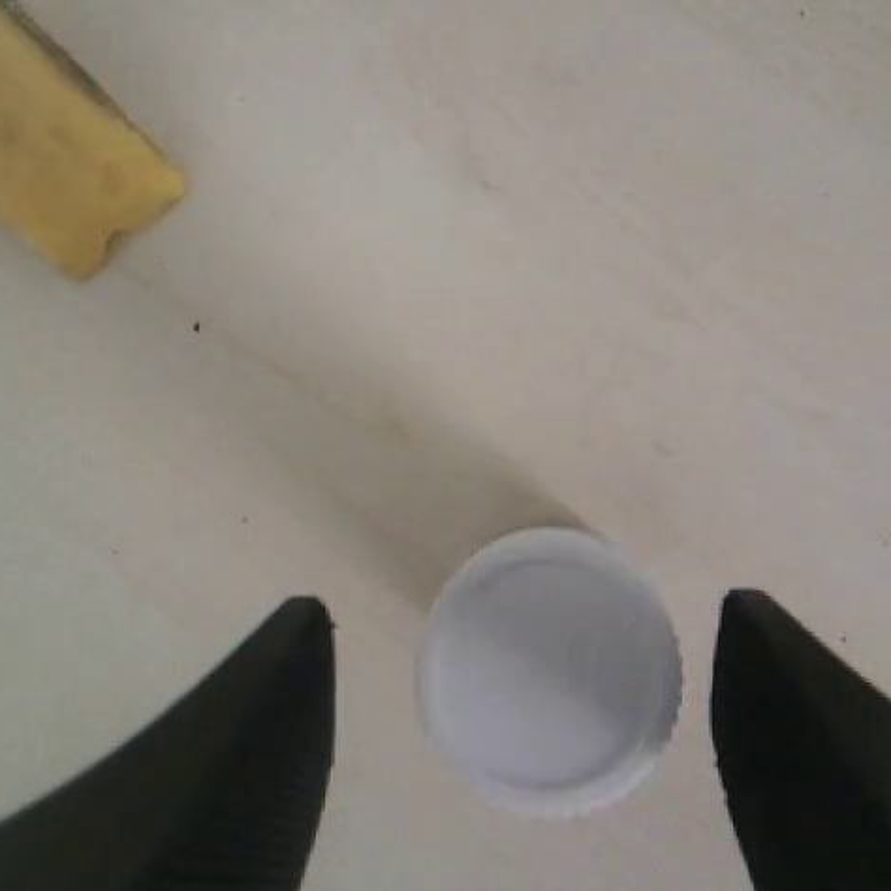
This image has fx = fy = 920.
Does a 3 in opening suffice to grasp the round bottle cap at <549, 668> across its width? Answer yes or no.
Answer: Yes.
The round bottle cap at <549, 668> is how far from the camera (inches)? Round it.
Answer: Roughly 5 in.
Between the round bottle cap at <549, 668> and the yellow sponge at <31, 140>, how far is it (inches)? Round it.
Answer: Roughly 6 in.
